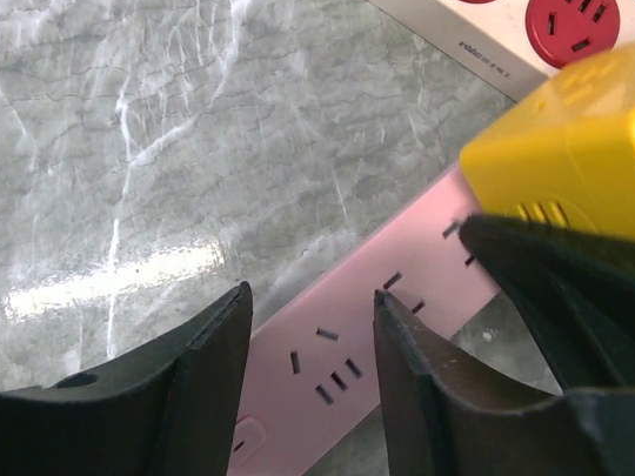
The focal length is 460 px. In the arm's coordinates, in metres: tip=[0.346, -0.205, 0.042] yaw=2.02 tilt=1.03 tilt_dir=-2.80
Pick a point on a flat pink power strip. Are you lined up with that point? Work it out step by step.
Flat pink power strip: pixel (342, 347)
Going straight down, the gripper lands at: (310, 298)
Gap right in the picture ≈ 0.011 m
Gap up in the picture ≈ -0.015 m
Picture right, in the arm's axes = (cos(yaw), sin(yaw)) = (cos(2.02), sin(2.02)) = (-0.434, 0.901)
Picture up, in the arm's axes = (-sin(yaw), cos(yaw)) = (-0.901, -0.434)
Move = gap right × picture right + gap up × picture up = 0.011 × (-0.434, 0.901) + (-0.015) × (-0.901, -0.434) = (0.009, 0.016) m
Target = tip + move = (0.346, -0.205) + (0.009, 0.016) = (0.355, -0.189) m
Length of the move = √(0.009² + 0.016²) = 0.018 m
Lined up (within 0.02 m)? 0.018 < 0.02, so yes
